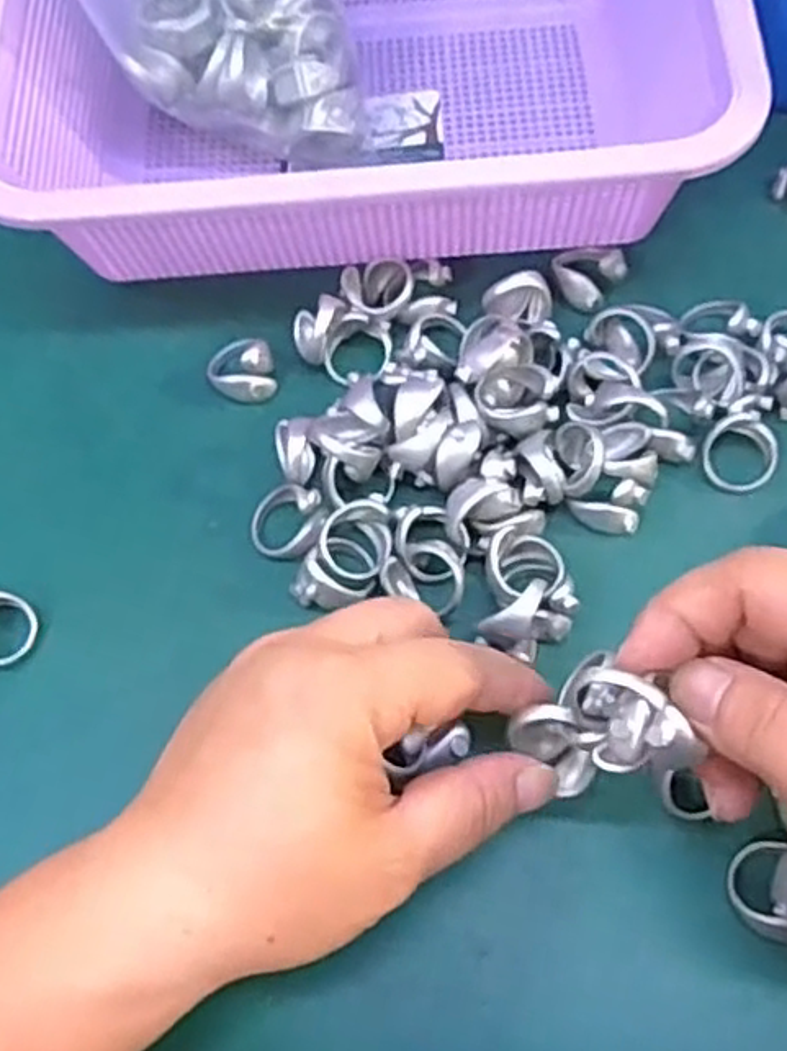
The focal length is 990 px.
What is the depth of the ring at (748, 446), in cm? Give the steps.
Opposite edges: (738, 412), (738, 495)
Physical size ~ 2.8 cm
Size in the image = 495 - 412 = 83 px
Distance = focal length * physical size / size in the image = 990 * 2.8 / 83 = 33.4 cm
